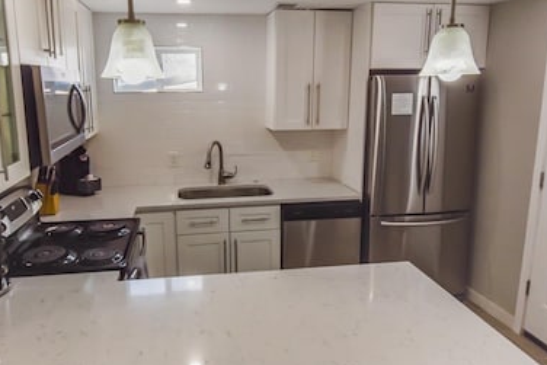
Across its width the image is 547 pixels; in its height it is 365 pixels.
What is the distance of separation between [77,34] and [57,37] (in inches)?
19.9

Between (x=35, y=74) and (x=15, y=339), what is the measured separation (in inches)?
38.0

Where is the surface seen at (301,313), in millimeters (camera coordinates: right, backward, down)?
(89, -1408, 434)

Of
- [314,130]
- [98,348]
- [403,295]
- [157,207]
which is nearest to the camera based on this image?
[98,348]

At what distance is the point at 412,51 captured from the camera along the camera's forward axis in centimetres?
293

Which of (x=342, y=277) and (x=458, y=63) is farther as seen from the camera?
(x=342, y=277)

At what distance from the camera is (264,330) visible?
1.30m

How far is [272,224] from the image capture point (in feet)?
9.74

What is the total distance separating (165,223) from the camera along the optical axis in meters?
2.80

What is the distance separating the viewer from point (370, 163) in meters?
2.99

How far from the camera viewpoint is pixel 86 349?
1.17 metres

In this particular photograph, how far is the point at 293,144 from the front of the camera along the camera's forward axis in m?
3.52

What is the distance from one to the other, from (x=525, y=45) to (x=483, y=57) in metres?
0.35

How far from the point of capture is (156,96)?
3.18m

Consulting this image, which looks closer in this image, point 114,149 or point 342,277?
point 342,277

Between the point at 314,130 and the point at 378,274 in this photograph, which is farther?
the point at 314,130

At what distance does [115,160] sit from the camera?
3209 millimetres

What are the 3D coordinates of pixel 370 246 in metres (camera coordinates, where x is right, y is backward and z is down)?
(0.70, -3.09, 0.46)

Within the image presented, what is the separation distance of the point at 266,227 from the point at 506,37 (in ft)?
6.92

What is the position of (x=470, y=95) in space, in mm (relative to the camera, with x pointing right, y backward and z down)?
(1379, -2970, -627)

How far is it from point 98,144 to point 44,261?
160 centimetres

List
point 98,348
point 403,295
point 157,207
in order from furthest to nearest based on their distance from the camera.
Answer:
1. point 157,207
2. point 403,295
3. point 98,348

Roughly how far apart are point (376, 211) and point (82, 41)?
236cm
